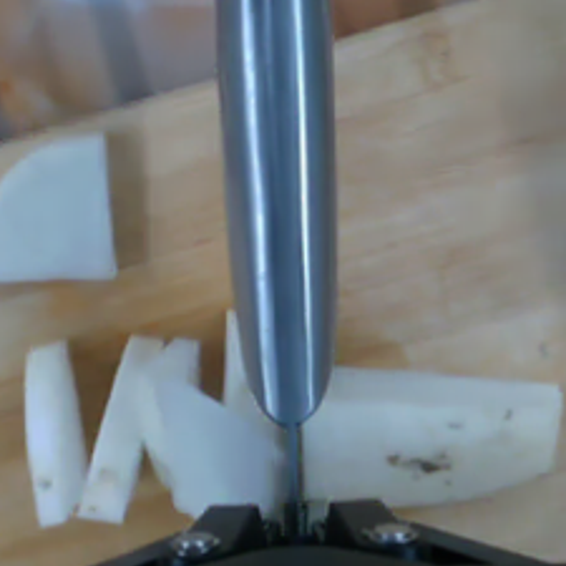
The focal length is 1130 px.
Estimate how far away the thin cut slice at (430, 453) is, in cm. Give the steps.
Physical size ≈ 3.2 cm
Edges: (427, 504), (436, 376)
Size in pixels = √((436 − 427)² + (504 − 376)²) = 128 px
Depth = focal length × physical size / size in pixels = 1130 × 3.2 / 128 = 28.2 cm
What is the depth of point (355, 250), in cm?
29.0
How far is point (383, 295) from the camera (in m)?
0.290
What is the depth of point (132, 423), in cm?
26.0
